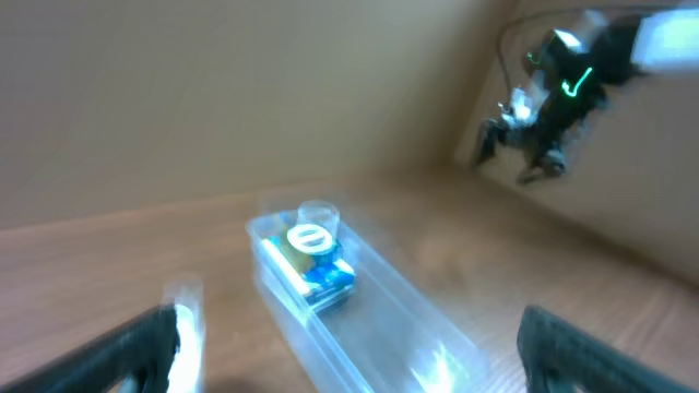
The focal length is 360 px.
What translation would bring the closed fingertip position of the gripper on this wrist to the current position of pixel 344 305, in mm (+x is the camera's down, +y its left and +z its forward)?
(115, 6, 395)

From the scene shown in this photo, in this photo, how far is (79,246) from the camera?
0.499 m

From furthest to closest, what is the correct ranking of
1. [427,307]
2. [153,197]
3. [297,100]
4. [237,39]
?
[297,100] > [153,197] > [237,39] > [427,307]

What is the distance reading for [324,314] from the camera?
0.469 m

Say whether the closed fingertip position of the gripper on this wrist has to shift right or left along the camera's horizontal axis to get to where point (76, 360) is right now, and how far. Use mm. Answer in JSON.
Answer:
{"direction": "left", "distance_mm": 48}

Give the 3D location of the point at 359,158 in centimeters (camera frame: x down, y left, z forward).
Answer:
(-9.6, -2.5, 87.7)

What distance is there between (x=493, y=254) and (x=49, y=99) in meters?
0.737

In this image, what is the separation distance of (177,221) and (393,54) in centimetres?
55.2

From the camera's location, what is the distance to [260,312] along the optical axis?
1.490ft

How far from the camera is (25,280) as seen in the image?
0.435m

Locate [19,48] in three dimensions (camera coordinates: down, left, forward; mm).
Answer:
(-182, 404, 430)

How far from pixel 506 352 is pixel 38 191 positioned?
70.0cm

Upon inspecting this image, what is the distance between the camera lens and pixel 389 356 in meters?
0.429

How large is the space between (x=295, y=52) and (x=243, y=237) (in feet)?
1.117

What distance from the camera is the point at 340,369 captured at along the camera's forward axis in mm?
346

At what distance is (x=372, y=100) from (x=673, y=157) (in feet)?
2.029

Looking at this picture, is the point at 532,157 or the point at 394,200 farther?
the point at 394,200

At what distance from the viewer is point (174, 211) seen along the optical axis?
1.997 feet

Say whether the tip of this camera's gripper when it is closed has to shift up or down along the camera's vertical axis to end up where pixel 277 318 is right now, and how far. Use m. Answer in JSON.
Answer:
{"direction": "down", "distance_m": 0.120}

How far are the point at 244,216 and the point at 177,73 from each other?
0.253 m

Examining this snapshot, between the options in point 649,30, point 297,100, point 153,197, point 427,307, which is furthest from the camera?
point 297,100

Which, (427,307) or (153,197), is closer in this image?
(427,307)

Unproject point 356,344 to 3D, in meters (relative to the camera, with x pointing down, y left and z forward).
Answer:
(0.181, -0.008, 0.436)

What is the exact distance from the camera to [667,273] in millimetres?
712

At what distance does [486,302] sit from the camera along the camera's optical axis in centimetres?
54.4

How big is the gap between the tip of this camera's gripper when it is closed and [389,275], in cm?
37.7
